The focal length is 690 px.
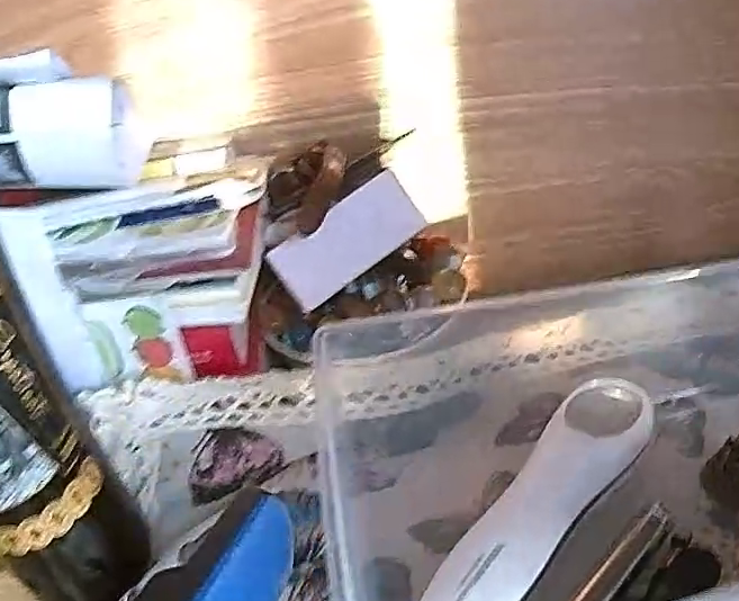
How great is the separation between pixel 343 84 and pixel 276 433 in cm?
17.8

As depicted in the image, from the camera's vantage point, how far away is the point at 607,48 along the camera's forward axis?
34.7cm

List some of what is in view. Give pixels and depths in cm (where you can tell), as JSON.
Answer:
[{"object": "clear box", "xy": [444, 353]}, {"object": "cone", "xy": [737, 466], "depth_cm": 24.8}, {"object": "white magnifier", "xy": [546, 500], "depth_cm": 23.5}]

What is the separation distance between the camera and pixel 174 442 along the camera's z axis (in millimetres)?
307

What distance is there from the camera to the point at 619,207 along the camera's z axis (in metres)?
0.399

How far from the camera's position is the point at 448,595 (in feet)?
0.710

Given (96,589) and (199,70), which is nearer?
(96,589)

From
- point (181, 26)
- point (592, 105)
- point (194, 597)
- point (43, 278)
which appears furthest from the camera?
point (592, 105)

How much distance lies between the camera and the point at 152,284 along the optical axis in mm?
273

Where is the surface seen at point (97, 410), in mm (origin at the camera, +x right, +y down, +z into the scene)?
(-120, 45, 279)

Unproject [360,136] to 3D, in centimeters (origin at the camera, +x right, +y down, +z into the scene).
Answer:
(-0.7, -8.7, 36.7)

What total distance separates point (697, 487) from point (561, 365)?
101 mm

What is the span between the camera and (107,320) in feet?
0.894

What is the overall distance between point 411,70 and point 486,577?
0.827 ft

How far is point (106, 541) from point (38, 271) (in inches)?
4.22

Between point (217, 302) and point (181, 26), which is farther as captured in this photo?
point (181, 26)

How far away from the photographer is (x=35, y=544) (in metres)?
0.232

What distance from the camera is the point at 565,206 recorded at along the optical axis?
1.299ft
